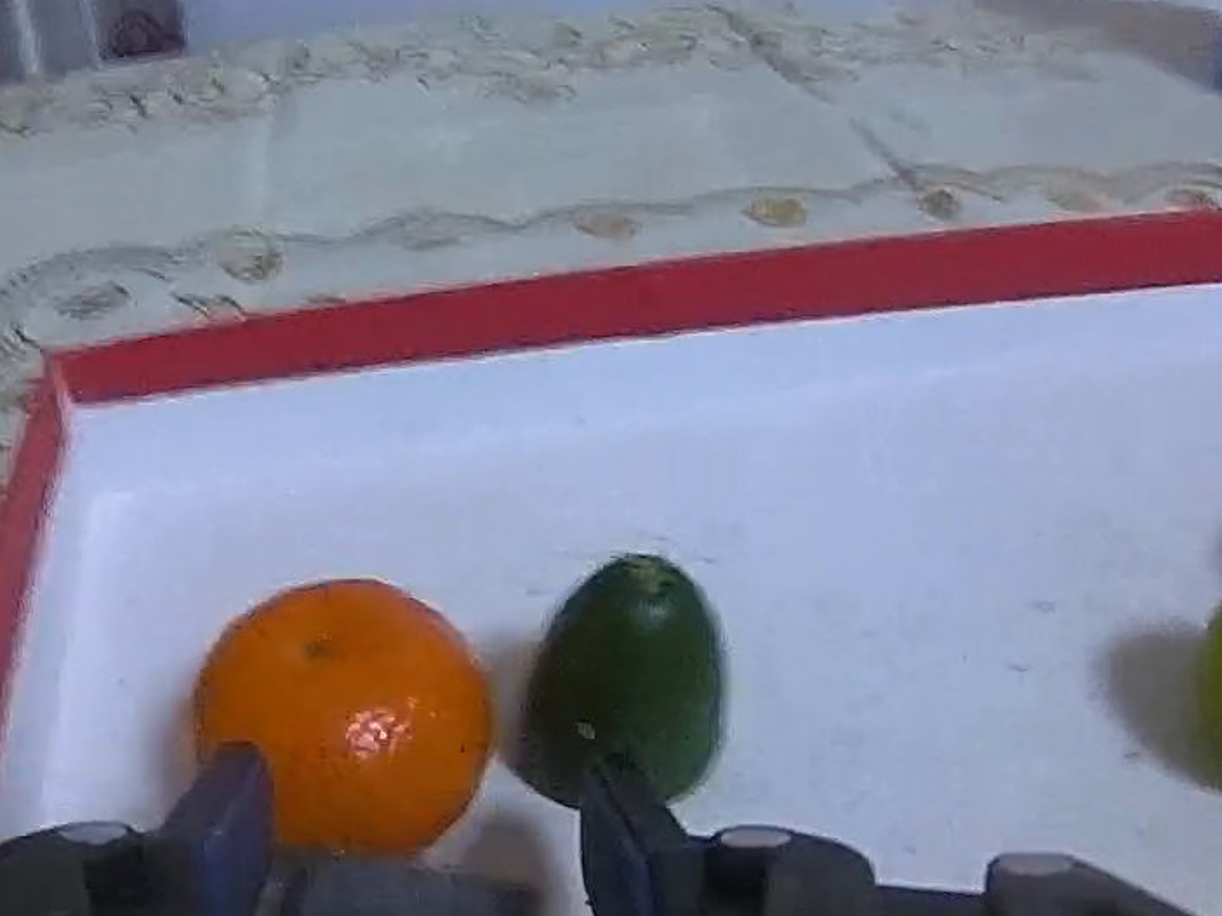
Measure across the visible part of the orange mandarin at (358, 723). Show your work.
Physical size ≈ 4.2 cm
Edge pixels: (243, 615), (459, 819)
Size in the image = √((459 - 243)² + (819 - 615)²) = 297 px
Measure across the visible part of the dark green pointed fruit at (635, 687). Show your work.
Physical size ≈ 3.0 cm
Edge pixels: (534, 658), (726, 713)
Size in the image = √((726 - 534)² + (713 - 658)²) = 200 px
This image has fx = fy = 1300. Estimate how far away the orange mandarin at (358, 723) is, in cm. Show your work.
Depth = focal length × physical size / size in the image = 1300 × 4.2 / 297 = 18.4 cm
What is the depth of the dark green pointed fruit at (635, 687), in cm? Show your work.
Depth = focal length × physical size / size in the image = 1300 × 3.0 / 200 = 19.5 cm
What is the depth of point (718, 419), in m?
0.28
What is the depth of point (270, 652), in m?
0.18
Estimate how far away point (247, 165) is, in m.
0.44
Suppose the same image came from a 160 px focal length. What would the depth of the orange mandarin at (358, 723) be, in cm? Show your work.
Depth = focal length × physical size / size in the image = 160 × 4.2 / 297 = 2.3 cm
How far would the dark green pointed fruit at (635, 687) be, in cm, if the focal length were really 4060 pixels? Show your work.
Depth = focal length × physical size / size in the image = 4060 × 3.0 / 200 = 60.9 cm
